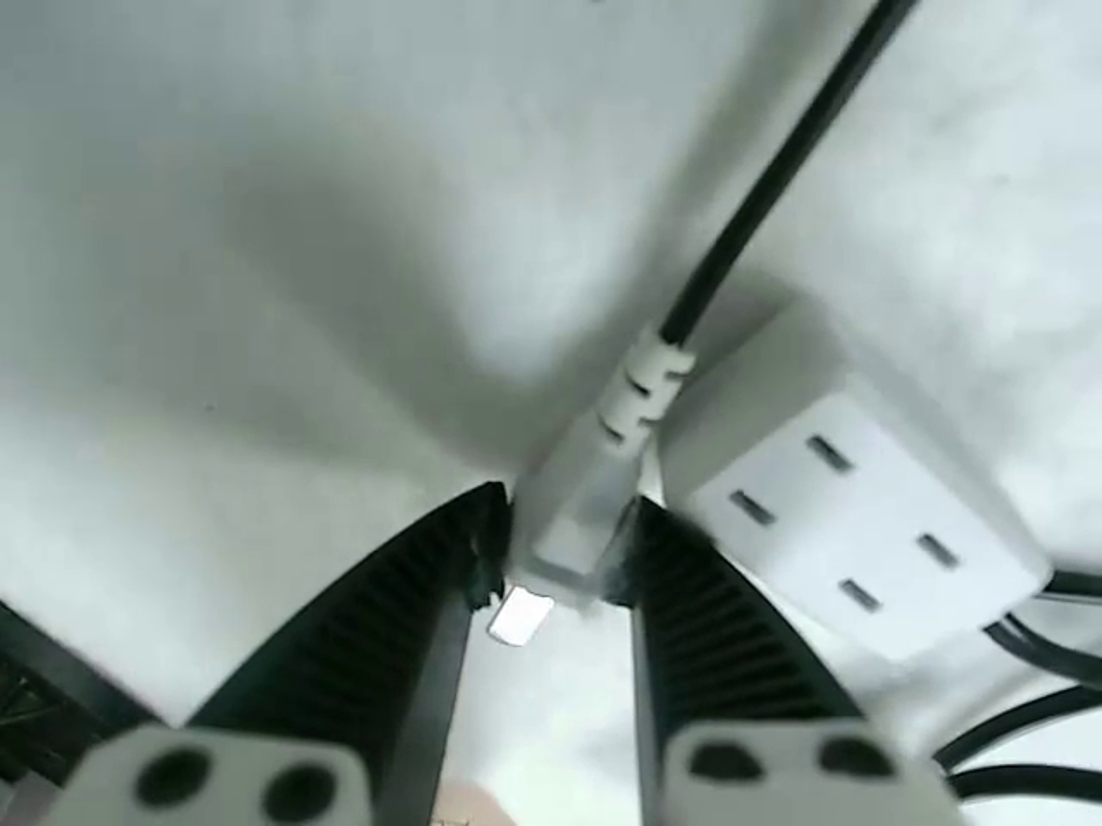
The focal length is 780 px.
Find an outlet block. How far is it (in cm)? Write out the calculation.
Location: (861, 536)
Edge pixels: (708, 374), (996, 621)
Span in the image = √((996 - 708)² + (621 - 374)²) = 379 px
Real span ≈ 5.2 cm
Depth = focal length · real span / span in the image = 780 · 5.2 / 379 = 10.7 cm
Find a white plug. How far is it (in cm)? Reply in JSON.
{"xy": [594, 470], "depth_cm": 11.0}
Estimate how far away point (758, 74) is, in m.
0.09
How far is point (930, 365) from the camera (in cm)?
11.2
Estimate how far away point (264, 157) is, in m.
0.10
